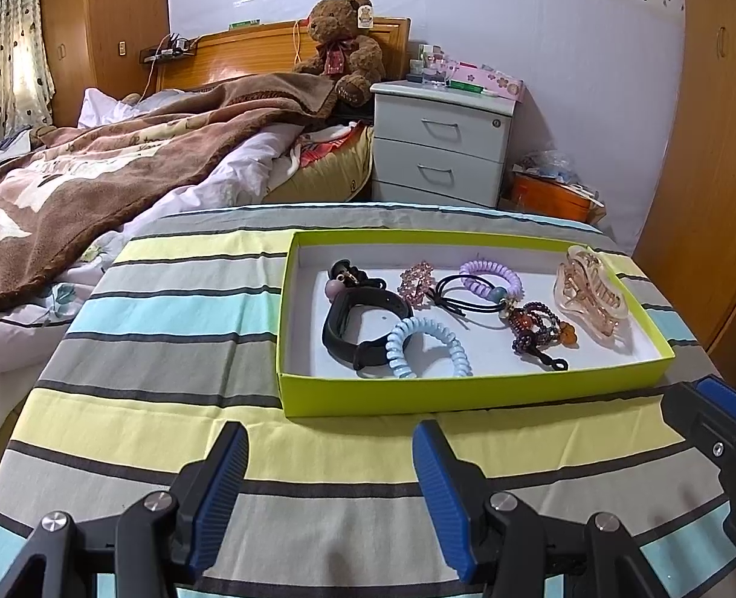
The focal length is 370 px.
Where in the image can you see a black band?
(338, 327)

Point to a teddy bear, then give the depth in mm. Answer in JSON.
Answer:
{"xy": [344, 43], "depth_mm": 1040}

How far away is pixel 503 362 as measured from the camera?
0.232 m

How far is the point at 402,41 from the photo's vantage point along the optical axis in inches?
45.62

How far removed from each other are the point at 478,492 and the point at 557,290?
25.3 centimetres

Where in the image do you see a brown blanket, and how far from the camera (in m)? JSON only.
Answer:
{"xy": [31, 207], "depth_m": 0.569}

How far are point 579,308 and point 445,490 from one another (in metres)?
0.239

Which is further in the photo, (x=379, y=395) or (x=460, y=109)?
(x=460, y=109)

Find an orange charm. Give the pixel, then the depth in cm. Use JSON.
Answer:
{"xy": [568, 334], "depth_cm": 24.9}

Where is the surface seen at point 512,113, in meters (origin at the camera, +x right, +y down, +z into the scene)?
(0.388, -0.492, 0.846)

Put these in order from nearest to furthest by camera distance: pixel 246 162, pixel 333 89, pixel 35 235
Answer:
pixel 35 235, pixel 246 162, pixel 333 89

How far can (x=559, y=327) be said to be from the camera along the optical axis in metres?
0.256

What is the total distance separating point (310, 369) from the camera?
217mm

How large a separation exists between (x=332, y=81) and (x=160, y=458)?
1.240 meters

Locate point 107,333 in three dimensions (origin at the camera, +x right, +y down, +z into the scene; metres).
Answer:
(-0.194, 0.022, 0.228)

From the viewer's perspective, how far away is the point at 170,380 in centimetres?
20.2

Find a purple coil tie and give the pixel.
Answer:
[490, 274]

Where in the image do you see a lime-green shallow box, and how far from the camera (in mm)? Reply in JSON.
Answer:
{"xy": [455, 394], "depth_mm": 188}

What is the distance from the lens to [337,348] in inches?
8.55

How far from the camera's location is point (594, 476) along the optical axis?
16.8 centimetres

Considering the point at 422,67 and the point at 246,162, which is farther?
the point at 422,67

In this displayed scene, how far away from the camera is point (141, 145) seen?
93.6 centimetres

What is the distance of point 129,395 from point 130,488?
65mm
